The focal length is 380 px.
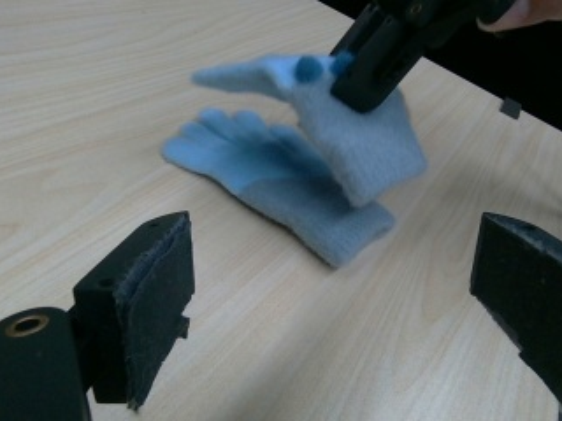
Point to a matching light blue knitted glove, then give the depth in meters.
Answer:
(280, 188), 0.203 meters

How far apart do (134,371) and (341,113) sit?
136 mm

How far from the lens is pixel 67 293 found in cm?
15.2

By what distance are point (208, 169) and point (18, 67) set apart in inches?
5.63

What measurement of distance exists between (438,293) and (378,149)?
0.278 feet

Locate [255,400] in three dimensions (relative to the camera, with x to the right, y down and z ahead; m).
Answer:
(-0.009, 0.070, 0.141)

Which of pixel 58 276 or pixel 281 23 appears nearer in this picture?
pixel 58 276

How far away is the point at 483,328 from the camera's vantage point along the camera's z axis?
188 millimetres

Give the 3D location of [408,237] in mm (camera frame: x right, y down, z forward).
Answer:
(76, 16, 222)

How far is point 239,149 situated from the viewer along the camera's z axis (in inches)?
8.92

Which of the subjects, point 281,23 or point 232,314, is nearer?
point 232,314

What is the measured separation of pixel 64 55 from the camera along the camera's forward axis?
0.868 feet

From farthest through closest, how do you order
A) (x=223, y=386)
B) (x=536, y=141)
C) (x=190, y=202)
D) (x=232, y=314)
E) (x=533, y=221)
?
(x=536, y=141) > (x=533, y=221) > (x=190, y=202) > (x=232, y=314) > (x=223, y=386)

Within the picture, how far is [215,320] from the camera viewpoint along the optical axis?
15.9 cm

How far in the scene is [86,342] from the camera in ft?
0.210

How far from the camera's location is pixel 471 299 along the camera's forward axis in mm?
200

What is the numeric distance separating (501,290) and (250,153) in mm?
166

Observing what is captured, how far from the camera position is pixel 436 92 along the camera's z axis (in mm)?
389
